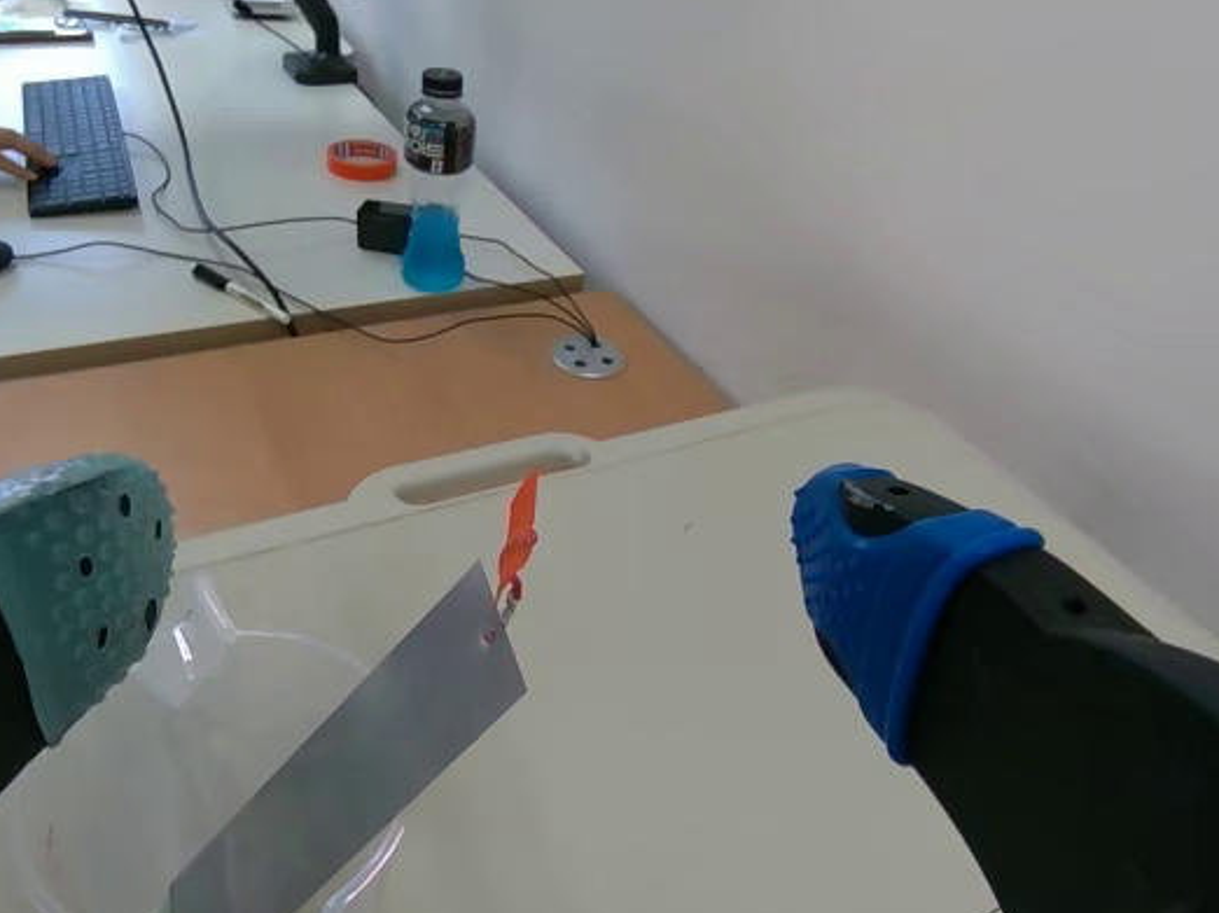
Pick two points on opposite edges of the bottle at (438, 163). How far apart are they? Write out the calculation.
True span ≈ 22.3 cm
Edges: (432, 291), (444, 69)
Span in pixels = √((444 - 432)² + (291 - 69)²) = 222 px
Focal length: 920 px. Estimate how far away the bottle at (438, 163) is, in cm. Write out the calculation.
Distance = focal length × true span / span in pixels = 920 × 22.3 / 222 = 92.4 cm
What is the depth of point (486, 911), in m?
0.290
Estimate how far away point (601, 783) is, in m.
0.330
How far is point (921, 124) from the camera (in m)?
0.662
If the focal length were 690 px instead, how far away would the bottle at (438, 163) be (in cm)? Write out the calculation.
Distance = focal length × true span / span in pixels = 690 × 22.3 / 222 = 69.3 cm
